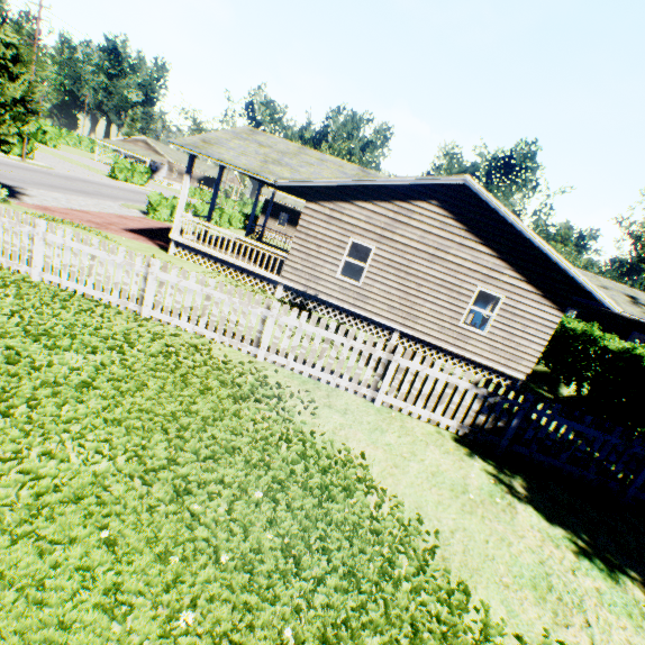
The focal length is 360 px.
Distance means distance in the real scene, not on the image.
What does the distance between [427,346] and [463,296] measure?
2.34 m

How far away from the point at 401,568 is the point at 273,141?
18.3m

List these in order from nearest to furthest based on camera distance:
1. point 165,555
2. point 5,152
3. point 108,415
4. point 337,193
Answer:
point 165,555 → point 108,415 → point 337,193 → point 5,152

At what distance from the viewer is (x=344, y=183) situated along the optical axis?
1286cm

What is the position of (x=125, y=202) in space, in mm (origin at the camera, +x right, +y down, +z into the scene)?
(-16254, -9869, 29979)

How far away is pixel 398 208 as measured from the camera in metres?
13.2

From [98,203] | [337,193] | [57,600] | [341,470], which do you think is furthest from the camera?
[98,203]

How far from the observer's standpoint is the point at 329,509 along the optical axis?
3.86 meters

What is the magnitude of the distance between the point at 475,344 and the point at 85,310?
1236 cm

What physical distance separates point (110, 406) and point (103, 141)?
73369mm

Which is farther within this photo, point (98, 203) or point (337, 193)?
point (98, 203)

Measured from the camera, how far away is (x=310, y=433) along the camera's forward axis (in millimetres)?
5158

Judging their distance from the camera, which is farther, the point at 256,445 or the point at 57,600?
the point at 256,445

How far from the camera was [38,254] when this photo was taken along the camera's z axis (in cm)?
715

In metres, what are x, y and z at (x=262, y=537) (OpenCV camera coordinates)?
(-0.55, 1.96, 3.24)

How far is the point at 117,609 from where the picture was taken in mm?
2406

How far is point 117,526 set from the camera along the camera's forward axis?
2.89 m

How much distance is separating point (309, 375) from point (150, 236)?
15226 millimetres

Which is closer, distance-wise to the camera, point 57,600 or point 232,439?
point 57,600

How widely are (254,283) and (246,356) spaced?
8.38 metres

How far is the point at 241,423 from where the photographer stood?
474 centimetres

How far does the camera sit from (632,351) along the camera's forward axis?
37.9ft

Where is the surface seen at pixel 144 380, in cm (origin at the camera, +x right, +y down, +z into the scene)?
(-249, 81, 503)
